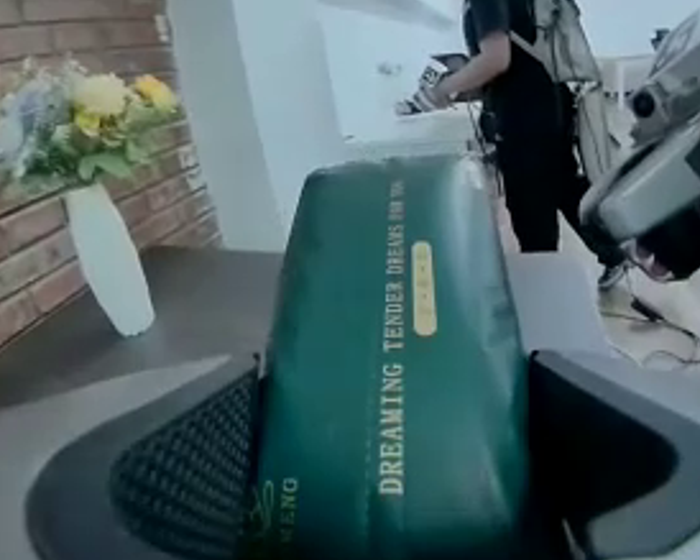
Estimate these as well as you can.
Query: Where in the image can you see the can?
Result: There isn't a can in this view.
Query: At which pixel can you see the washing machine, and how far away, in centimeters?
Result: I can't find the washing machine in this picture.
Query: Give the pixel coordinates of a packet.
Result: <392, 397>
